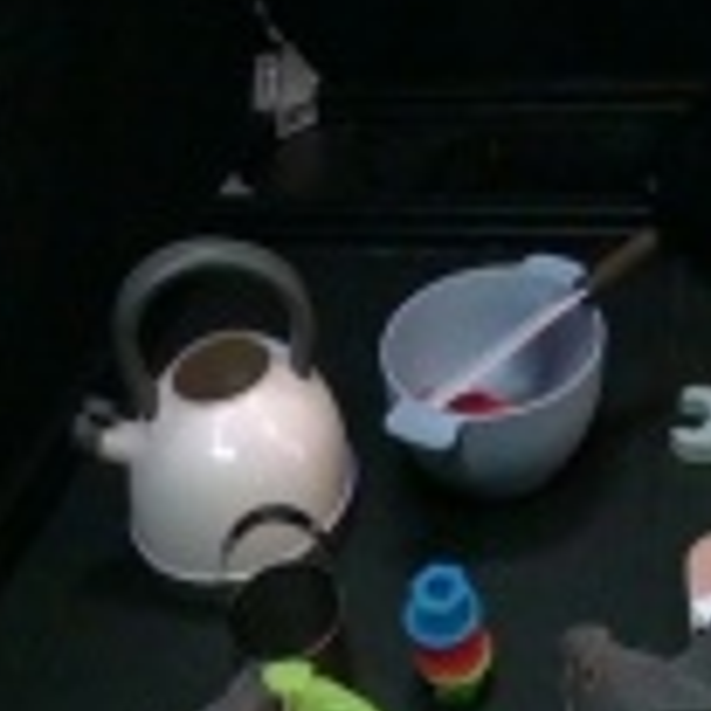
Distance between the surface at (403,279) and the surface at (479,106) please 9.5 inches
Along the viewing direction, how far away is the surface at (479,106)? 39.8 inches
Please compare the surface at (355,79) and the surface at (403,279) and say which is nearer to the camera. The surface at (403,279)
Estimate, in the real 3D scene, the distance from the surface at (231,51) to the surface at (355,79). 5.5 inches
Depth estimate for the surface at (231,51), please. 40.3 inches
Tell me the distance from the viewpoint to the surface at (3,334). 28.4 inches
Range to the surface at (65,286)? 30.8 inches
